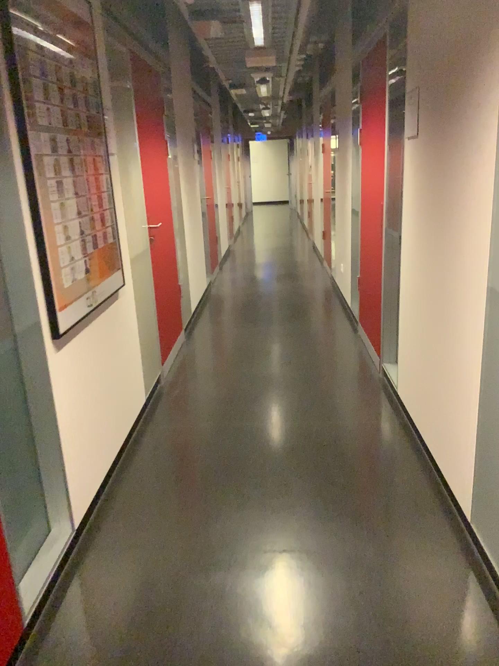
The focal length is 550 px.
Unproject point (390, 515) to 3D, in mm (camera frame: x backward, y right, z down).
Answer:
(-2256, 576, 771)

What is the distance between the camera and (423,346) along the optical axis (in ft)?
8.57

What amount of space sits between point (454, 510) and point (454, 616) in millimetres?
498

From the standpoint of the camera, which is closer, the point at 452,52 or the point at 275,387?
the point at 452,52

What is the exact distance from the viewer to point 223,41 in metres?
4.39

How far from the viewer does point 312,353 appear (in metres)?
4.18

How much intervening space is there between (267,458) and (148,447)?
64 cm

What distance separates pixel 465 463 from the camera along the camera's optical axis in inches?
79.1

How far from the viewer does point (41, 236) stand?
6.19ft

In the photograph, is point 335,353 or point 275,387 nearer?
point 275,387

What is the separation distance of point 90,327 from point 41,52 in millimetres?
1050

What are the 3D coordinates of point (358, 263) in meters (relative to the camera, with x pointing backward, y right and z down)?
(-3.99, 0.80, -0.45)

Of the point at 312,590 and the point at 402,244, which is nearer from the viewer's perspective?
the point at 312,590

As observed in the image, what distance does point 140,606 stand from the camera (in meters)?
1.86

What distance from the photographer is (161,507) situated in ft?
7.84

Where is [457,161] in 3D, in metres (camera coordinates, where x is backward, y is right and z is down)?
(-2.01, 0.76, -0.59)

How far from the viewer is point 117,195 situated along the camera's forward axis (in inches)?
117

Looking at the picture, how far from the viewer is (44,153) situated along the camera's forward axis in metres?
1.93

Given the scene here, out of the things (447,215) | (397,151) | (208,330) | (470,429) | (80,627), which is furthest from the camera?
(208,330)

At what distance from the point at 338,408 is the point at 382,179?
1488 millimetres

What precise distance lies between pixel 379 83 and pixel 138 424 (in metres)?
2.46

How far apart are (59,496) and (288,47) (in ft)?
12.3

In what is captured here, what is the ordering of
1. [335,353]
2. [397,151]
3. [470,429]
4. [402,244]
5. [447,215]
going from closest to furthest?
[470,429]
[447,215]
[402,244]
[397,151]
[335,353]
